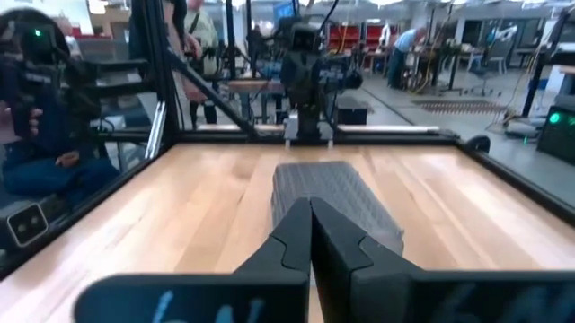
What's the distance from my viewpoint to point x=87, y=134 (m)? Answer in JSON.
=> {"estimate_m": 0.787}
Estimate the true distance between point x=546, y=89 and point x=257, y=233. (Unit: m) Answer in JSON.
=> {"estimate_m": 5.347}
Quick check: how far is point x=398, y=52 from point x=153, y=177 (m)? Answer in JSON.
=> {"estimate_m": 4.852}
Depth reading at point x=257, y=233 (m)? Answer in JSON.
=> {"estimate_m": 0.402}
